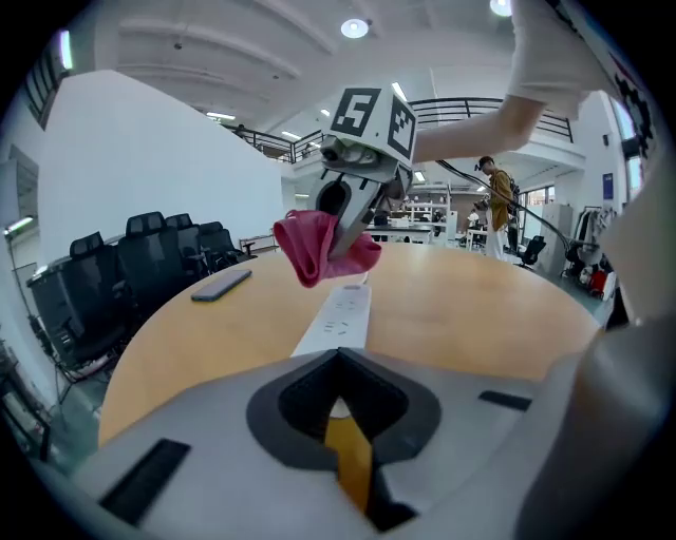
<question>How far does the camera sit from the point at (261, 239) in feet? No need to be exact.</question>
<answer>8 feet</answer>
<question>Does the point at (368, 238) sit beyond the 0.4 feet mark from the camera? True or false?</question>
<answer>True</answer>
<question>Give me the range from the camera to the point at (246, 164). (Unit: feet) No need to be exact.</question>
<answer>7 feet</answer>
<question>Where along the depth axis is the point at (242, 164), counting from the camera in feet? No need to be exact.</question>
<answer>7 feet</answer>
